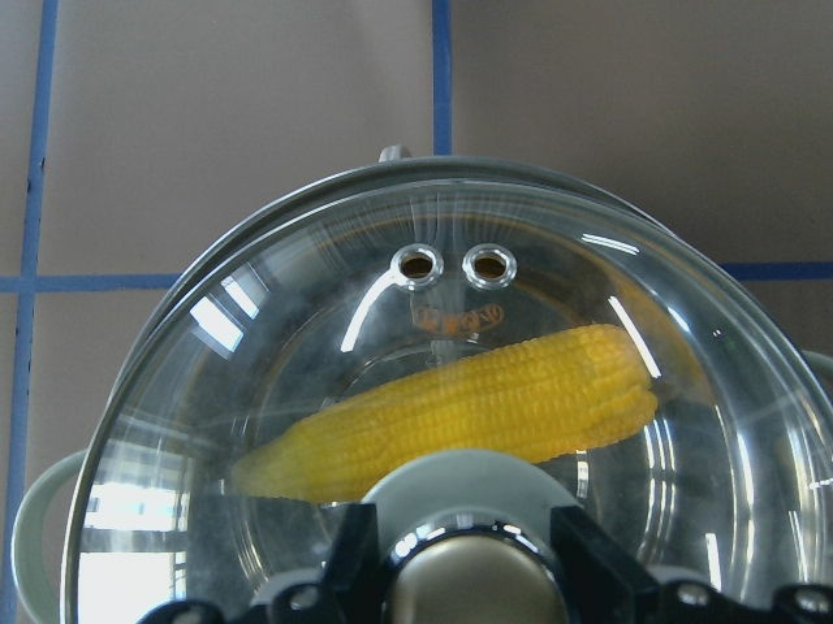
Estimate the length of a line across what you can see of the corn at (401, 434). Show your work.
Real size ≈ 16.4 cm
Endpoints: (233, 478), (647, 372)
Size in pixels = √((647 - 233)² + (478 - 372)²) = 427 px
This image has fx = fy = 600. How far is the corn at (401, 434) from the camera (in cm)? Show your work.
Depth = focal length × real size / size in pixels = 600 × 16.4 / 427 = 23.0 cm
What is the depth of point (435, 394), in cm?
23.9
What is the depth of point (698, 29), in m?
0.351
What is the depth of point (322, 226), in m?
0.209
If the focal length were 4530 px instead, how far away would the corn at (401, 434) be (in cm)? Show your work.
Depth = focal length × real size / size in pixels = 4530 × 16.4 / 427 = 174.0 cm
